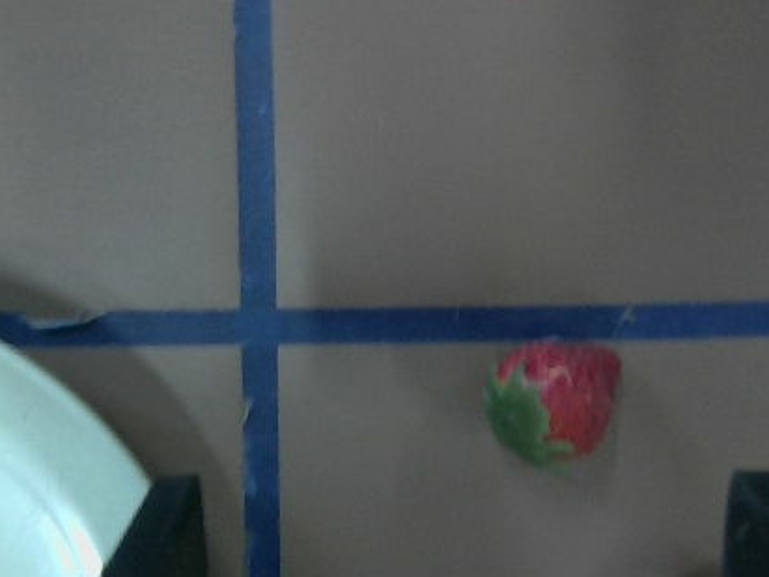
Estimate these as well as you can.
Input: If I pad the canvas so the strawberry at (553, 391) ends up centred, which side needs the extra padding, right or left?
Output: Right
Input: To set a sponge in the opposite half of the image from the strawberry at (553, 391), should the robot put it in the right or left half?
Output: Left
